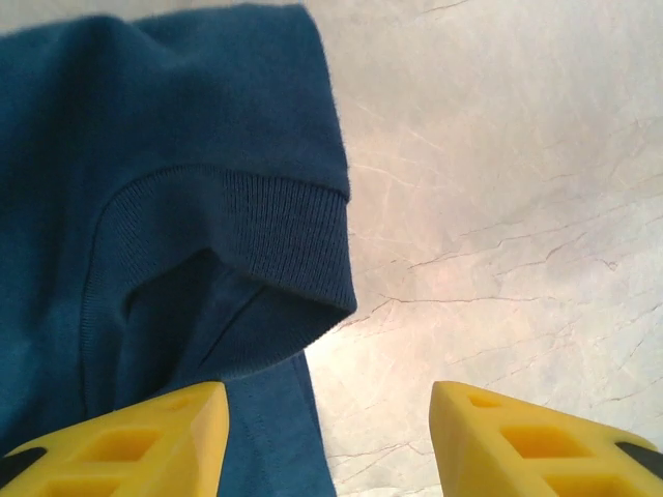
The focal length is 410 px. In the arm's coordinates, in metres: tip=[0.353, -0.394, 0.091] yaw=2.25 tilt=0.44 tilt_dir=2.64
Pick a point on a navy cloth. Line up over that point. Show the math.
Navy cloth: pixel (176, 192)
Spot straight below the gripper: (255, 298)
Gap right in the picture ≈ -0.025 m
Gap up in the picture ≈ 0.044 m
Picture right, in the arm's axes = (cos(yaw), sin(yaw)) = (cos(2.25), sin(2.25)) = (-0.628, 0.778)
Picture up, in the arm's axes = (-sin(yaw), cos(yaw)) = (-0.778, -0.628)
Move = gap right × picture right + gap up × picture up = -0.025 × (-0.628, 0.778) + 0.044 × (-0.778, -0.628) = (-0.019, -0.047) m
Goal = tip + move = (0.353, -0.394) + (-0.019, -0.047) = (0.334, -0.441) m
Distance to move = √((-0.019)² + (-0.047)²) = 0.051 m
Lined up before moving (within 0.02 m)? 0.051 ≥ 0.02, so no
